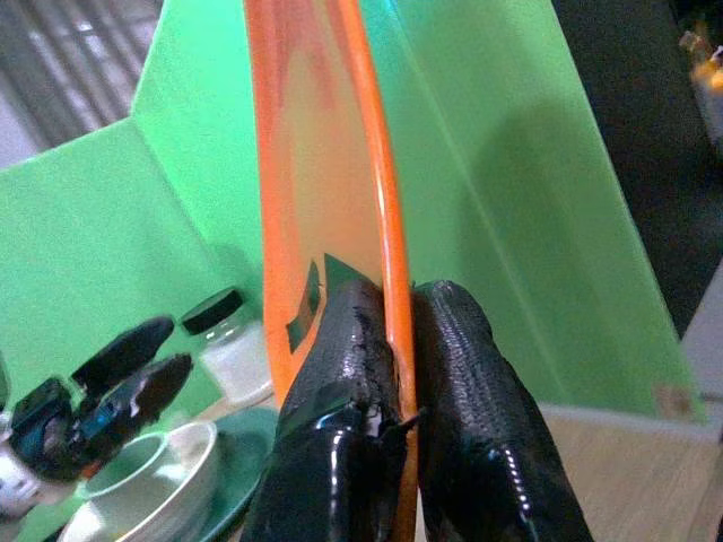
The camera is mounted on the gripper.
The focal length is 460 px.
need distance the white bowl at pixel 158,479 to the surface at 235,454
(in centimeters) Around 7.8 cm, point to point.
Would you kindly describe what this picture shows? A gripper with dark fingertips holds a thin, orange-edged object upright in front of green panels, with bowls, a jar and another dark gripper at the left.
How far away does the surface at 284,364 sit from the point where this was shot? (in centimeters) 22.0 cm from the camera.
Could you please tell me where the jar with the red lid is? The jar's lid is actually black; it's left of centre, behind the bowls.
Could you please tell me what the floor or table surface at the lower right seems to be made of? It seems to be made of wood, or something with a wood-like finish.
which one is more distant the surface at 435,90 or the surface at 235,454 Farther: the surface at 235,454
